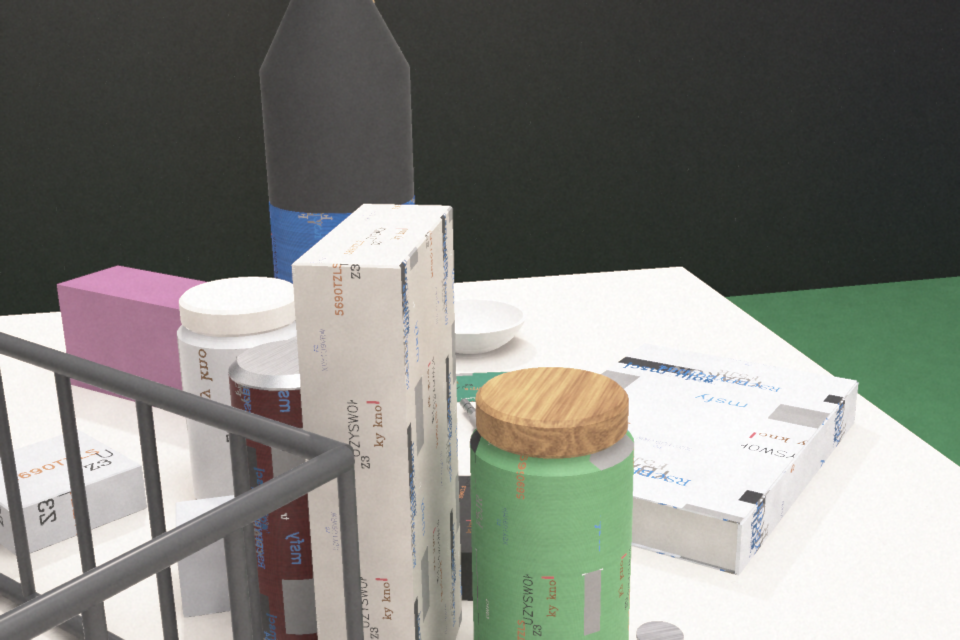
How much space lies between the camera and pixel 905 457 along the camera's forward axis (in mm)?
692

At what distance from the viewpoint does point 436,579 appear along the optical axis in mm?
466

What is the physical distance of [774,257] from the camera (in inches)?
139.03

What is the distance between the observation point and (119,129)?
2976mm

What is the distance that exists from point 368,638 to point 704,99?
3.068 metres

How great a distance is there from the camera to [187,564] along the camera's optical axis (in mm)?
530

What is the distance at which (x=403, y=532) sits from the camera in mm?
415

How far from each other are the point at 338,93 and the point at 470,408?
0.232 metres

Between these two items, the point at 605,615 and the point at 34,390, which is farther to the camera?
the point at 34,390

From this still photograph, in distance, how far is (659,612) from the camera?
0.537m

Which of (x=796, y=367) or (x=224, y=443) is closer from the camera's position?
(x=224, y=443)

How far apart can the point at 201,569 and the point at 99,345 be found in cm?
31.5

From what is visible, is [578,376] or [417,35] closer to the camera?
[578,376]

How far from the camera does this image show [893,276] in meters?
3.651

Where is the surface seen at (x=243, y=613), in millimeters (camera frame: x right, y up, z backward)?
(-73, -90, -350)

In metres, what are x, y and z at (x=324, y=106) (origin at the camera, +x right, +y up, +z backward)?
(-0.087, 0.119, -0.633)

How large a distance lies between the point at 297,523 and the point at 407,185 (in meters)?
0.257
